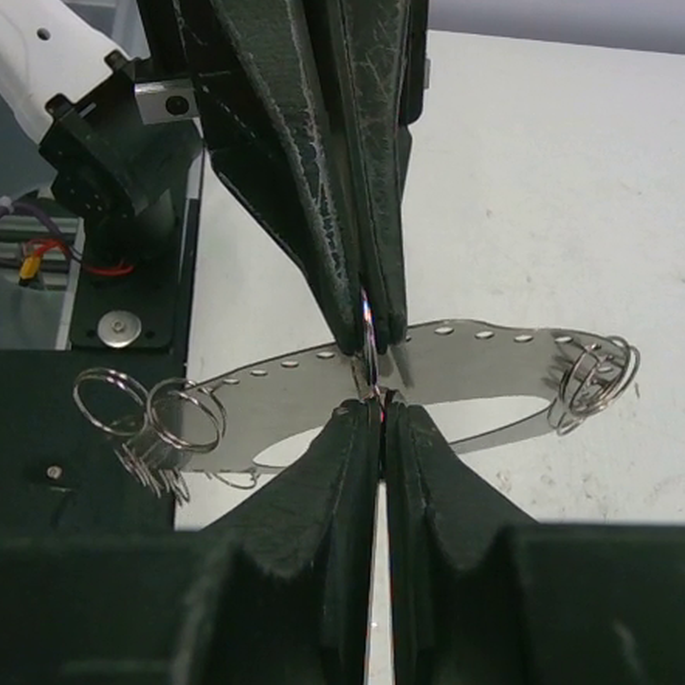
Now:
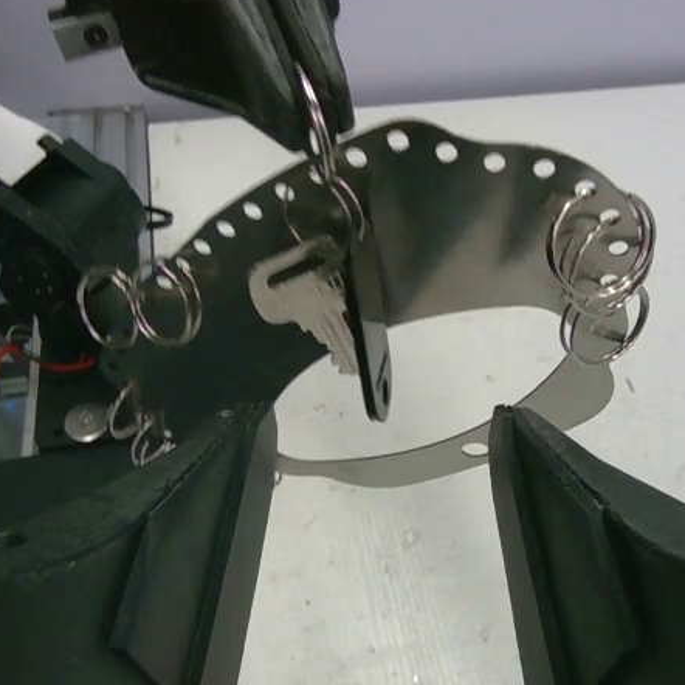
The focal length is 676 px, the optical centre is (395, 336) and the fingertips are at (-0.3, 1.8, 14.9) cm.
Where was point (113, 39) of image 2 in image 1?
[192, 112]
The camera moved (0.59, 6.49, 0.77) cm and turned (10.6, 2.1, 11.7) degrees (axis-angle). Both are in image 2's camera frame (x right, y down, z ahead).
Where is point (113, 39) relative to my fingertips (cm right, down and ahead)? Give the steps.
Same point in image 1: (192, 112)
Lens distortion: small
Corrected for the turn = (192, 112) rotated by (-10.6, -2.1, -11.7) degrees = (145, 288)
Parallax in y = 288 − 39 = 249 px
Pixels from centre = 288 − 336 = -48 px
Depth = (focal length × move down − pixels from centre × move ahead) / parallax = (676 × 6.49 − (-48) × 0.77) / 249 = (4387.24 − (-36.96)) / 249 = 4424.2 / 249 = 17.8 cm
Right of the camera = (x − centre x) × depth / focal length = (113 − 395) × 17.8 / 676 = -7.4 cm
Down from the camera = (y − centre y) × depth / focal length = (39 − 336) × 17.8 / 676 = -7.8 cm
Offset = (right, down, depth) − fingertips = (-7.4, -7.8, 17.8) − (-0.3, 1.8, 14.9) = (-7.1, -9.6, 2.9) cm
Between the fingers? no
